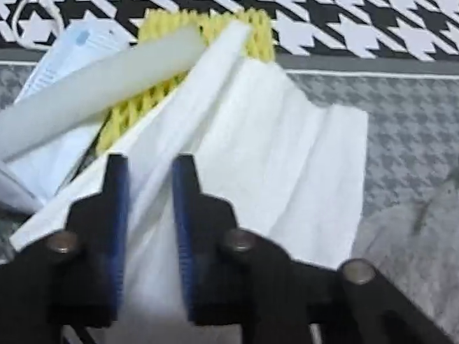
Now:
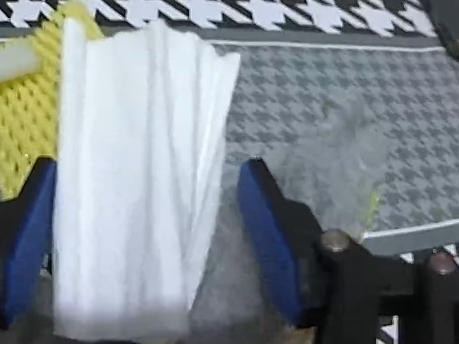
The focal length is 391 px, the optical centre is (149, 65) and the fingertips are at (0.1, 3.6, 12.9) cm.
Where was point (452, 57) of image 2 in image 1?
out of view
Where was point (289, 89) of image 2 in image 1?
[389, 128]
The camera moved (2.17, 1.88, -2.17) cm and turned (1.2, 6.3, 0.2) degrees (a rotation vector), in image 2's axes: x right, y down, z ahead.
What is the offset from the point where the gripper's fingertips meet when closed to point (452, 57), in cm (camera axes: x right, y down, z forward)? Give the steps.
Match in image 1: out of view, so can't triangulate
Depth by eye ~ 18.1 cm
Right of the camera ~ 18.1 cm
Down from the camera ~ -0.5 cm
Offset = (right, down, depth) - fingertips = (18.1, -0.5, 18.1) - (0.1, 3.6, 12.9) = (18.0, -4.1, 5.2) cm
Is that point where the fingertips would close? no
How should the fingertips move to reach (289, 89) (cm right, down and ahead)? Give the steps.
Match in image 1: (389, 128)
Lens distortion: too large to triangulate
Depth by eye ~ 17.8 cm
Right of the camera ~ 6.7 cm
Down from the camera ~ 1.2 cm
Offset = (right, down, depth) - fingertips = (6.7, 1.2, 17.8) - (0.1, 3.6, 12.9) = (6.6, -2.4, 4.9) cm
Is that point where the fingertips would close? no
